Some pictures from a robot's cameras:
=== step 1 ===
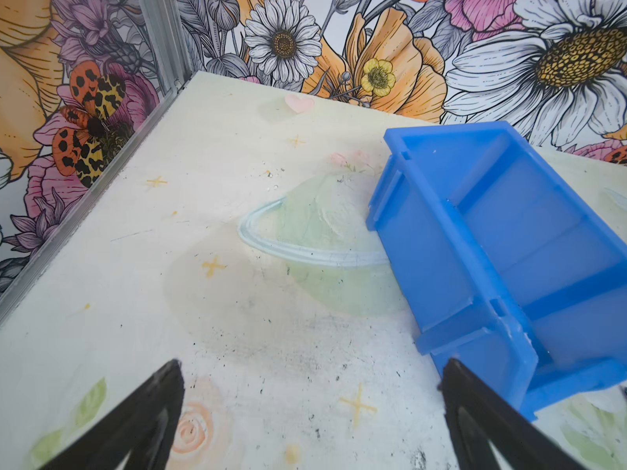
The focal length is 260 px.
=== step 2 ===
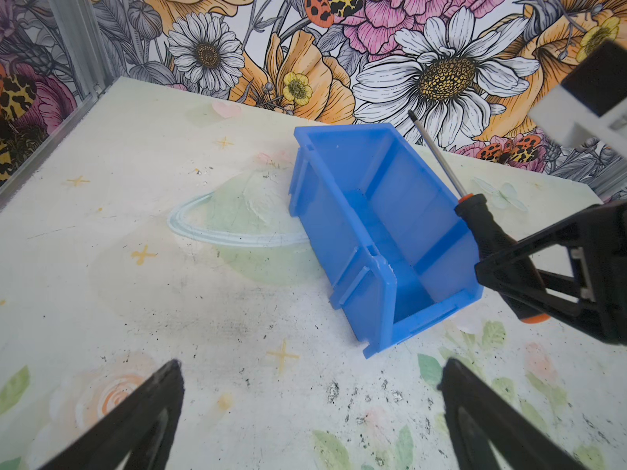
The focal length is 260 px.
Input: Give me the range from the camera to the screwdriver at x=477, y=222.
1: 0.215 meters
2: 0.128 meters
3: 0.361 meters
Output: 1
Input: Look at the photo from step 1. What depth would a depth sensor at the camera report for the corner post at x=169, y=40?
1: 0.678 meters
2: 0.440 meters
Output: 2
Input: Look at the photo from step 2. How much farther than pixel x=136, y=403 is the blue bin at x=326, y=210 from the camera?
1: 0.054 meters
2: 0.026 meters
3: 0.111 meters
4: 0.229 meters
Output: 4
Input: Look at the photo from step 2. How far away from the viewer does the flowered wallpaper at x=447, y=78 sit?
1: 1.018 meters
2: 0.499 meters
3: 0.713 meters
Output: 2
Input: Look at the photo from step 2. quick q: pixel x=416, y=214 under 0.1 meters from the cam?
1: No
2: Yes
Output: 1
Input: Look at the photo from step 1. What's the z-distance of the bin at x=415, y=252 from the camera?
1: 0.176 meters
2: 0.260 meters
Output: 2
